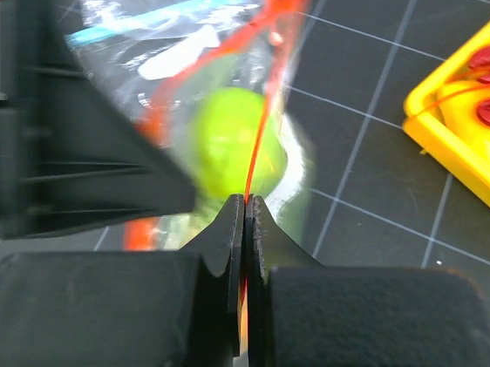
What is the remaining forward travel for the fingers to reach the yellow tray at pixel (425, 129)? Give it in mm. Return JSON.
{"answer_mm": 157}

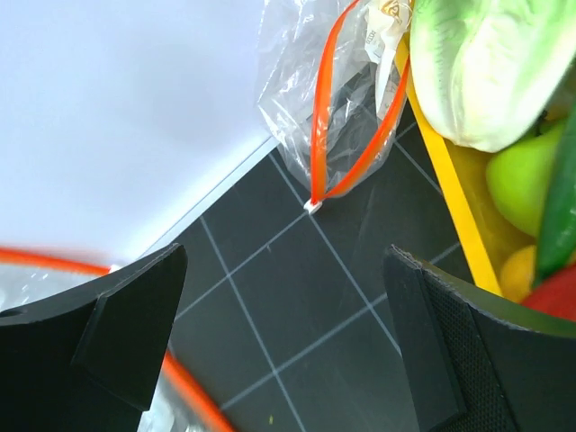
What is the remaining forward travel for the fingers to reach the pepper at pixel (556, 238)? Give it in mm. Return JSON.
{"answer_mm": 23}

